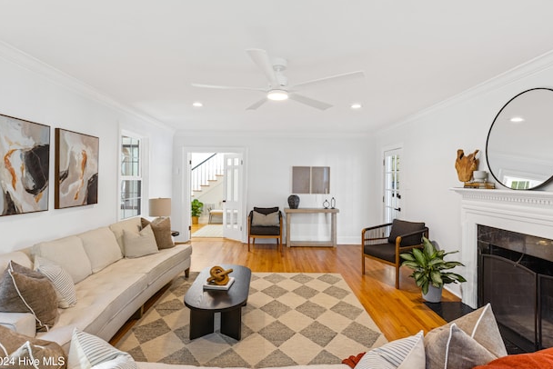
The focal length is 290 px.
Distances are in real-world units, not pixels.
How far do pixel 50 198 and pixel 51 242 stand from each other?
531mm

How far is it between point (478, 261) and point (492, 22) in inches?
94.0

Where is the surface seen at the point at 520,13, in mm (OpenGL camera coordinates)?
(1471, 1034, -1750)

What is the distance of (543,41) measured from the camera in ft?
6.93

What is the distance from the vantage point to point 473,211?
3171mm

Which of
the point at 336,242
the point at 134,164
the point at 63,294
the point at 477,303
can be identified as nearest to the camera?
the point at 63,294

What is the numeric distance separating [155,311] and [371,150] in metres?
5.15

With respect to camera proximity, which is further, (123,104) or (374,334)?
(123,104)

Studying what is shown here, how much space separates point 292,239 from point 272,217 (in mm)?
781

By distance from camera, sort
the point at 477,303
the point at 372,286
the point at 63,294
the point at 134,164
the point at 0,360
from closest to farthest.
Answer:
the point at 0,360 → the point at 63,294 → the point at 477,303 → the point at 372,286 → the point at 134,164

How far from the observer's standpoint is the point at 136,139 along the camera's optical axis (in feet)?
15.5

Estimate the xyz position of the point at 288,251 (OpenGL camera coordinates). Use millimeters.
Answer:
(238, -1314, -5634)

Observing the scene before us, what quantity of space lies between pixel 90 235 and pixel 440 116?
4502 millimetres

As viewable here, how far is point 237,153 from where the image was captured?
20.7 feet

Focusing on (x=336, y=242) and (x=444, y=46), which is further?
(x=336, y=242)

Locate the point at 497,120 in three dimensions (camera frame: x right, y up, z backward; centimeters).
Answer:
(219, 63, -287)

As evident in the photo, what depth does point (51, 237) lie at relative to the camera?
280 cm

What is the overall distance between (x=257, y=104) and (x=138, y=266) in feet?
6.96

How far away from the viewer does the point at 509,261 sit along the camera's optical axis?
8.84 feet

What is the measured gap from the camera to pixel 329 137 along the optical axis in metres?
6.24

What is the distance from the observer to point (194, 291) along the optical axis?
2.58 meters

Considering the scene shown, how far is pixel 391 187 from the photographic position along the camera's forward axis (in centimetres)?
553

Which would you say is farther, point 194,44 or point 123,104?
point 123,104
